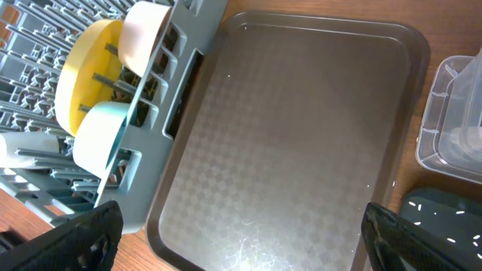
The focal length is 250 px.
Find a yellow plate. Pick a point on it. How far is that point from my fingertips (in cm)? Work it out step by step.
Where the fingertips would meet: pixel (238, 224), depth ~ 9.5 cm
Yellow plate: pixel (91, 60), depth ~ 31.1 cm
Ahead = object depth - fingertip depth = 31.1 - 9.5 = 21.6 cm
Right of the fingertips ~ -18.9 cm
Down from the fingertips ~ -13.0 cm
Distance = sqrt(ahead**2 + right**2 + down**2) = sqrt(21.6**2 + (-18.9)**2 + (-13.0)**2) = 31.5 cm
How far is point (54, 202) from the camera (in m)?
0.39
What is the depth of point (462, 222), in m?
0.26
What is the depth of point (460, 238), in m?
0.25
